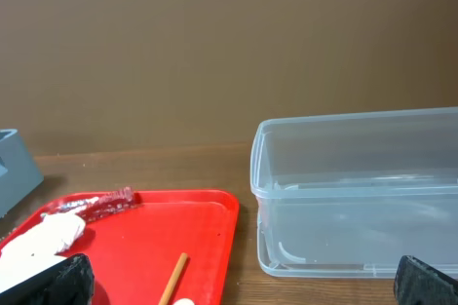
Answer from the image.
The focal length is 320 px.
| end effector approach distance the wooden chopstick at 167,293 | 15.2 cm. |
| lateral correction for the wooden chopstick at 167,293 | Left. |
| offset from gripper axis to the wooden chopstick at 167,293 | Left by 7.6 cm, down by 18.1 cm. |
